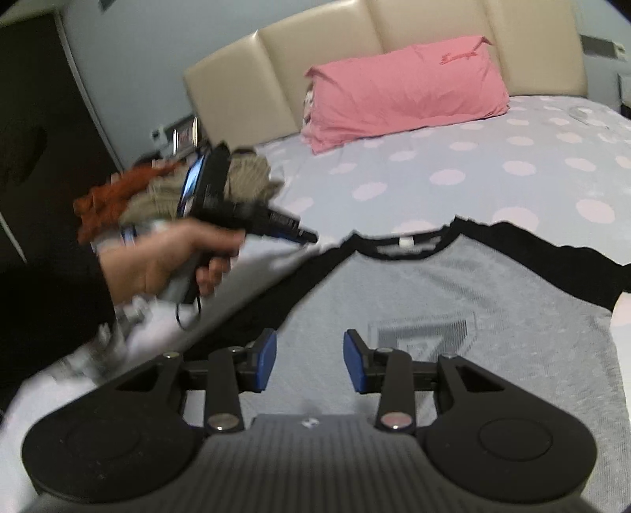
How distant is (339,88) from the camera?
0.898 m

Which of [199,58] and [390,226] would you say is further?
[199,58]

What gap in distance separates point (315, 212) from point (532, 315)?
42.6cm

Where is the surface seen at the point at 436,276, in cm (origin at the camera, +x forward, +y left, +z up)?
(32.6, -14.5, -1.0)

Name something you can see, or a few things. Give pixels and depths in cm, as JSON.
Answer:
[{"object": "pink pillow", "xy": [406, 87], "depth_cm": 81.0}, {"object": "shirt", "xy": [454, 300], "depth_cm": 29.0}]

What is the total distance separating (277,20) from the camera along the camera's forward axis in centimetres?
99.3

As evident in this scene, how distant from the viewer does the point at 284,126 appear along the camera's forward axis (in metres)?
1.268

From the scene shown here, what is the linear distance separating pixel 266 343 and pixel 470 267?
288 mm

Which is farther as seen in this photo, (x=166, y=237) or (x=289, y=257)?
(x=289, y=257)

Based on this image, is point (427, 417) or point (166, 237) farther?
point (166, 237)

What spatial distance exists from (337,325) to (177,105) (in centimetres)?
165.9

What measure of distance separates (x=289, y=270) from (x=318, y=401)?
224mm

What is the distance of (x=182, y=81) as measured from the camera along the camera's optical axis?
1.282 meters

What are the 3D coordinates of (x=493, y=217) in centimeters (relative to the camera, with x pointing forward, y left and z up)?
(36.3, -26.0, 7.2)

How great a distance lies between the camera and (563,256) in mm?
248

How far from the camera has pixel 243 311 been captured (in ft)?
1.281

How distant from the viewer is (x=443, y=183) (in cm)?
48.4

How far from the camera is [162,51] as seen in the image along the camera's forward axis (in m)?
1.161
